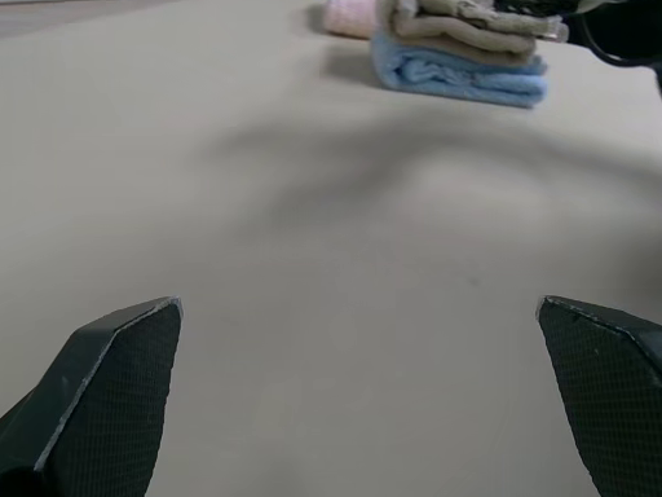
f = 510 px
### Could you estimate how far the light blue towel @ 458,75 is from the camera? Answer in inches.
18.4 inches.

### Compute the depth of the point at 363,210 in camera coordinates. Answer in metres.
0.279 metres.

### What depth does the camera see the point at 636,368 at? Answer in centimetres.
7.2 centimetres.

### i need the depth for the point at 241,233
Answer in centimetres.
24.6 centimetres.

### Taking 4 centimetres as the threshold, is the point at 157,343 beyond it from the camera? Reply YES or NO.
YES.

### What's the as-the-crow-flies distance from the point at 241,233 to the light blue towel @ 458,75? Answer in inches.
12.2 inches.

